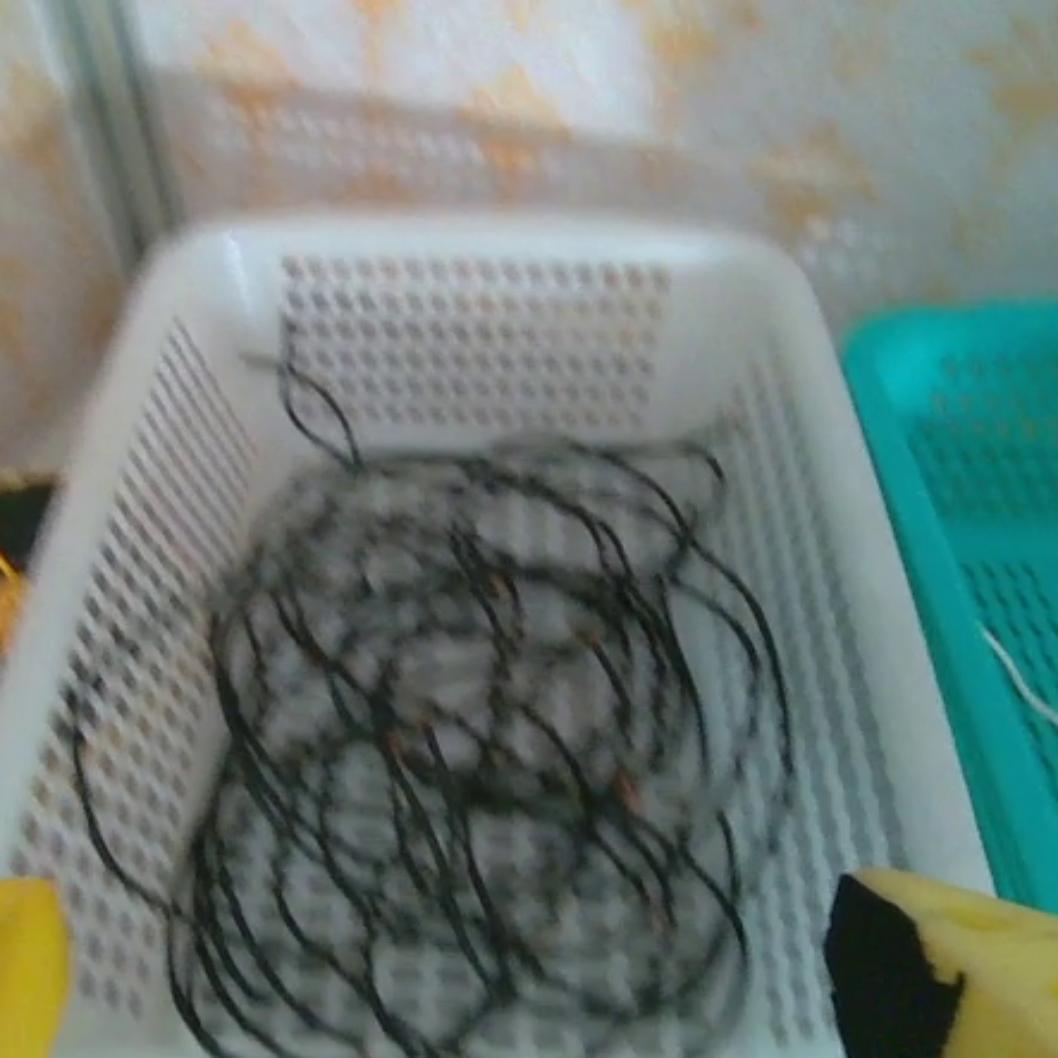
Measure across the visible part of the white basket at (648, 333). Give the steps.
Actual size ~ 26.5 cm
Edges: (1, 678), (933, 681)
Apparent size = sqrt((933 - 1)**2 + (681 - 678)**2) = 932 px
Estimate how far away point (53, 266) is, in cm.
52.2
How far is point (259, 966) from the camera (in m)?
0.31
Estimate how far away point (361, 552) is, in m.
0.41
